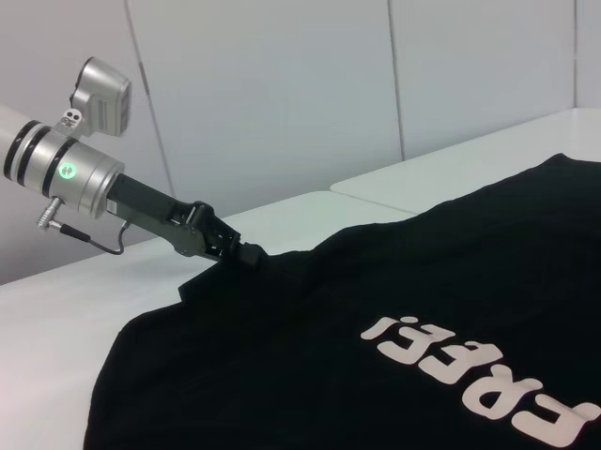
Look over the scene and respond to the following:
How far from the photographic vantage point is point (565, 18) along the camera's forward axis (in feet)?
3.34

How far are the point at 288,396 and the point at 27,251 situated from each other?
1.849 feet

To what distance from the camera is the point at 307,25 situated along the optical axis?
85.7 cm

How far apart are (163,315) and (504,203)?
1.301 feet

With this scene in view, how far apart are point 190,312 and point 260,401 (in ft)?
0.51

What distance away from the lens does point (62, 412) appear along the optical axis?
0.41 meters

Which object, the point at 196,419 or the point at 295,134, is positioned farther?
the point at 295,134

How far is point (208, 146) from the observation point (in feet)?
2.81

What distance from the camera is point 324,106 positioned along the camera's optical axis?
2.952 ft

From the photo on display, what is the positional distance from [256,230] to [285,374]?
1.118 ft

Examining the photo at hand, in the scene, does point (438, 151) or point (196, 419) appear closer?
point (196, 419)

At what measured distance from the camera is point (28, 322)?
1.841 feet

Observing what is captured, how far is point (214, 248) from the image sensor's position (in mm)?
554

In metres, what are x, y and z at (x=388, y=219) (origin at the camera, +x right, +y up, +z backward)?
(0.098, 0.008, -0.678)

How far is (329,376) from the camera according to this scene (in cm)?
38.7

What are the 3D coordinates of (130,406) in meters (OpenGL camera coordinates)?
(-0.119, -0.122, -0.389)

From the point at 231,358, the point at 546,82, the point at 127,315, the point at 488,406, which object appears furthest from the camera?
the point at 546,82

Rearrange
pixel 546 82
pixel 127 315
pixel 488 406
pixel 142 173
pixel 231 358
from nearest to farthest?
pixel 488 406
pixel 231 358
pixel 127 315
pixel 142 173
pixel 546 82

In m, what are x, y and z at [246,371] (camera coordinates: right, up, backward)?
(-0.043, -0.104, -0.409)

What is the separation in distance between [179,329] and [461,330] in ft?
0.75

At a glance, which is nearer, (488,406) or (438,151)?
(488,406)

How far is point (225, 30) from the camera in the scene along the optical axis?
2.691ft

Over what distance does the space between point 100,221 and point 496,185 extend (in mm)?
545
